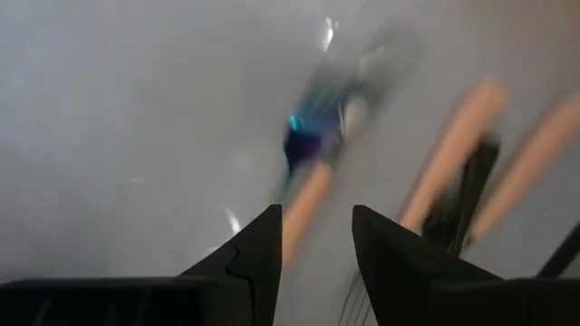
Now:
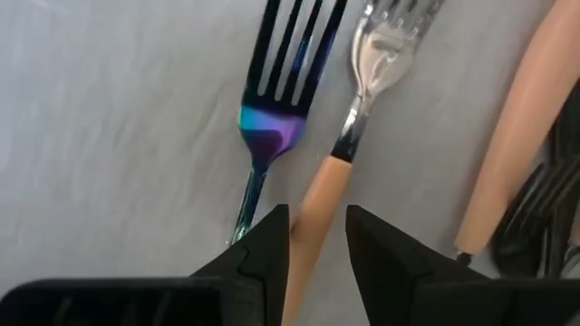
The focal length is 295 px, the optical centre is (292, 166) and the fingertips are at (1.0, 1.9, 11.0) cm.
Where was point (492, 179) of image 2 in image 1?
[423, 189]
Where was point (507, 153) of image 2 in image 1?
[436, 172]
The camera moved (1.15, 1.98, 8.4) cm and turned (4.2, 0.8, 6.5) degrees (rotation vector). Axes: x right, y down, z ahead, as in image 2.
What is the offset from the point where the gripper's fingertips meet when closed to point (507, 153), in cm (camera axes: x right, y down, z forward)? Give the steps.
Same point in image 1: (436, 172)
Lens distortion: small
Without the rotation = (436, 172) rotated by (-4.2, -0.8, -6.5) degrees = (432, 177)
Shift in x = 432 − 507 = -75 px
Pixels from centre = 432 − 292 = 140 px
Depth = (focal length × move right − pixels from centre × move ahead) ÷ shift = (295 × 1.15 − 140 × 8.4) ÷ (-75) = (339.25 − 1176) ÷ (-75) = -836.75 ÷ (-75) = 11.2 cm
Right of the camera = (x − centre x) × depth ÷ focal length = (507 − 292) × 11.2 ÷ 295 = 8.2 cm
Down from the camera = (y − centre y) × depth ÷ focal length = (153 − 166) × 11.2 ÷ 295 = -0.5 cm
Offset = (right, down, depth) − fingertips = (8.2, -0.5, 11.2) − (1.0, 1.9, 11.0) = (7.2, -2.4, 0.2) cm
Between the fingers? no
